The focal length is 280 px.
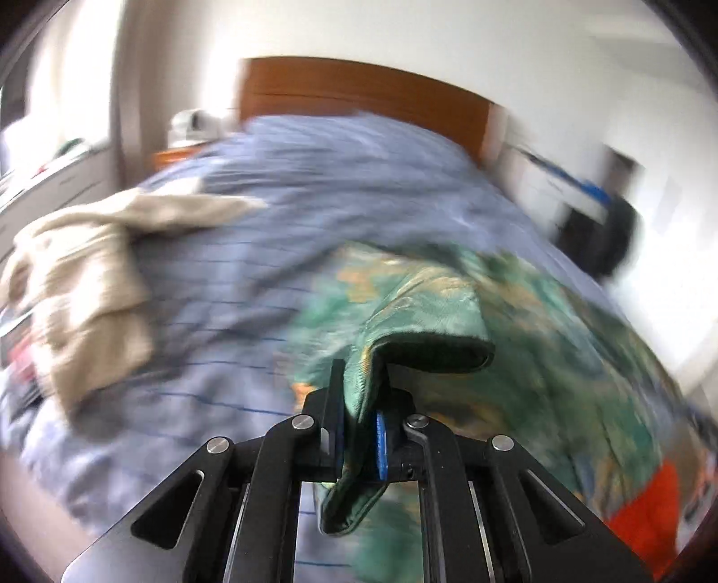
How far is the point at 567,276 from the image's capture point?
0.660 m

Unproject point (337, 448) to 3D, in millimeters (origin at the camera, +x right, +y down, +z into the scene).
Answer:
(-5, 41, 67)

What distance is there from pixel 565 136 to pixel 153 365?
2.771m

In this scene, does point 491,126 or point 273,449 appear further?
point 491,126

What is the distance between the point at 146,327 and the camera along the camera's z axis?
278 millimetres

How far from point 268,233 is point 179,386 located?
0.336 m

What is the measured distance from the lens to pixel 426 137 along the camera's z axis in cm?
139.0

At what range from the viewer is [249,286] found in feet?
1.270

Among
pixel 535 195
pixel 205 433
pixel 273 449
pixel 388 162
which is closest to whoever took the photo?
pixel 273 449

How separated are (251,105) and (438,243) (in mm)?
1636

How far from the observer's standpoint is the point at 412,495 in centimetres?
19.5

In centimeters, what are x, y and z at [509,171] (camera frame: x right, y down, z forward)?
(115.5, -94.7, 170.5)

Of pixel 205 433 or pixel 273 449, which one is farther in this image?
pixel 205 433

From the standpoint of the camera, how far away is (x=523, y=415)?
27.6 cm

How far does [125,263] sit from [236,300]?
0.197 m

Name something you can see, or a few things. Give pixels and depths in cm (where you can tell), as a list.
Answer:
- jacket [539,341]: 39.4 cm
- cream garment [85,269]

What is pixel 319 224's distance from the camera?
57.4 centimetres

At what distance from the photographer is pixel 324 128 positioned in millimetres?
1335
